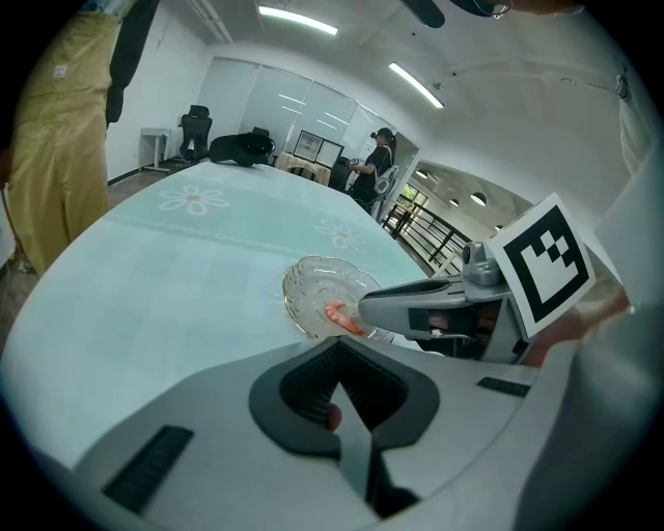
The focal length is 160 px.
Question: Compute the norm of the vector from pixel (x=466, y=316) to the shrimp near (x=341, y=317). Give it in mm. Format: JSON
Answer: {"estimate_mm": 131}

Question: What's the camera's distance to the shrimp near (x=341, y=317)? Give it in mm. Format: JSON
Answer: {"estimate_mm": 185}

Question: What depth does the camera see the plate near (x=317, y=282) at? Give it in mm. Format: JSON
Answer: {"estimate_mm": 217}

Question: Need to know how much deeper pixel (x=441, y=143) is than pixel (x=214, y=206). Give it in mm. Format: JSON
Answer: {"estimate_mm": 2621}

